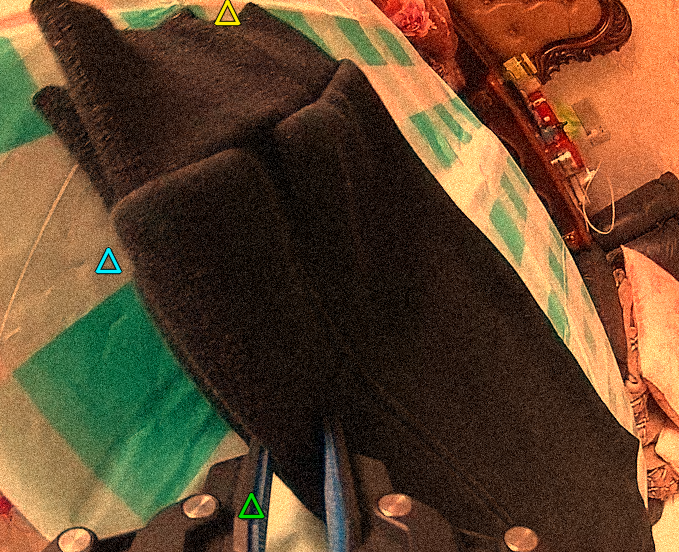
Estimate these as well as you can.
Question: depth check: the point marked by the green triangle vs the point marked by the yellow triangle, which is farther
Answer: the point marked by the yellow triangle

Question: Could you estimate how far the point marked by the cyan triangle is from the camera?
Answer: roughly 0.109 metres

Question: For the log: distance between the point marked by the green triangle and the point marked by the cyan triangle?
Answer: roughly 0.081 metres

